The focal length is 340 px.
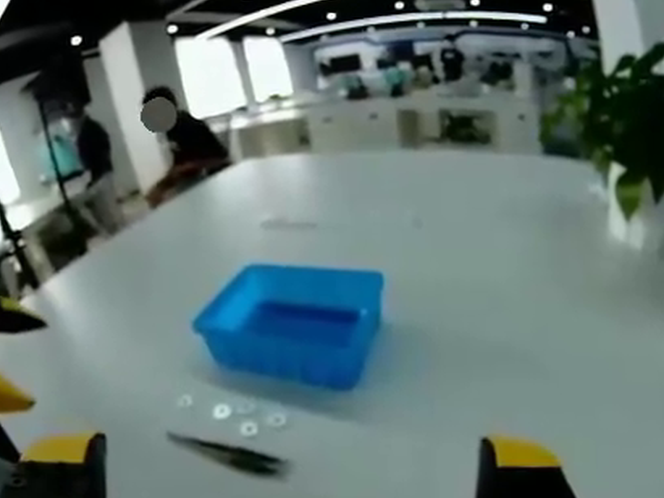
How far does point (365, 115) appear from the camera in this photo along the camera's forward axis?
95.34 inches

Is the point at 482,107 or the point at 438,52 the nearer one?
the point at 482,107

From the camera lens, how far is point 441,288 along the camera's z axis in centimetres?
40.9

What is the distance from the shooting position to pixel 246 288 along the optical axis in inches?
15.66

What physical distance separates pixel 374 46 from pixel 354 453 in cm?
499.8

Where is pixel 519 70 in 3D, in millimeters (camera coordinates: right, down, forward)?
(1605, -1499, 2294)

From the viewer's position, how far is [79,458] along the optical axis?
0.210 feet

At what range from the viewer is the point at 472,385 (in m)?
0.275

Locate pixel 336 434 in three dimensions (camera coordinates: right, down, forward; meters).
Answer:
(0.007, 0.149, 0.251)

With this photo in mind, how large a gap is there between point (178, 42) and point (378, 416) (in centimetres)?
467.6

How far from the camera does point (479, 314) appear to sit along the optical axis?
1.169 feet

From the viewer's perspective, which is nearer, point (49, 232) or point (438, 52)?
point (49, 232)

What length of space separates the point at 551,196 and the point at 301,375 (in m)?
0.641

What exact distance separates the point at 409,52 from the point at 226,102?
2611 millimetres

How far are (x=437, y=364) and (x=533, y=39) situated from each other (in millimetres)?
5113

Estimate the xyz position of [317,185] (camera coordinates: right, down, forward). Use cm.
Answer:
(-3.4, -15.6, 83.5)

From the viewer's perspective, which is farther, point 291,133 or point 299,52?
point 299,52

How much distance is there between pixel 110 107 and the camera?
122.00 inches

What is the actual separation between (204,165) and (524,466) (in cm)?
205.1

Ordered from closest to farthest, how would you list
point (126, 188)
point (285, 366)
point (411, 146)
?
point (285, 366) → point (411, 146) → point (126, 188)

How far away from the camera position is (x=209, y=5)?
322.0cm

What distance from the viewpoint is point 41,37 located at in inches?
79.05

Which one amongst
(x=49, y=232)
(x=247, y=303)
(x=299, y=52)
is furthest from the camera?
(x=299, y=52)
